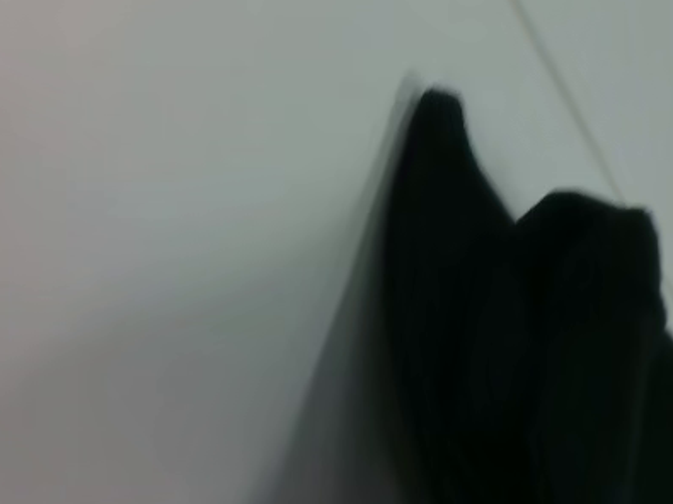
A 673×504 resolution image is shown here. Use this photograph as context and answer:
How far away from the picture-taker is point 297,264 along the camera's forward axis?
243 mm

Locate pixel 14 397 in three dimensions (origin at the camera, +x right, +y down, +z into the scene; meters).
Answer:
(-0.052, 0.024, 0.173)

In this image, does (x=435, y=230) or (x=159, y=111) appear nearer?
(x=159, y=111)

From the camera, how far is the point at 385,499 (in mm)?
247

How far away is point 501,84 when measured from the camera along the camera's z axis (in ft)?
1.185

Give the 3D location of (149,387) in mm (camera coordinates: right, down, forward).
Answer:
(-35, 25, 197)

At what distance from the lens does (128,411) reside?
191 millimetres

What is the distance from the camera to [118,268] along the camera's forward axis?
0.198m

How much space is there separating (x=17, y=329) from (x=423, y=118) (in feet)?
0.512

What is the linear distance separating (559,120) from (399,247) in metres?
0.152

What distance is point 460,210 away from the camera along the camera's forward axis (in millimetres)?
296

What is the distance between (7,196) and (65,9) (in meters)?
0.043

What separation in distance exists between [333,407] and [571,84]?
22.5 centimetres

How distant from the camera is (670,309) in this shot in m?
0.445

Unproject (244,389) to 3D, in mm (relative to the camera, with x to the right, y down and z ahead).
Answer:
(-19, 29, 218)

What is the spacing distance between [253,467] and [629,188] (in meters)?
0.277

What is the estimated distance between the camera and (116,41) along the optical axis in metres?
0.212

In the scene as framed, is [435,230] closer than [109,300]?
No

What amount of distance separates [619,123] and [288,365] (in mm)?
270

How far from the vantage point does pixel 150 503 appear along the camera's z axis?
0.623 feet

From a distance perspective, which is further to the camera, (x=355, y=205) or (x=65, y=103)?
(x=355, y=205)
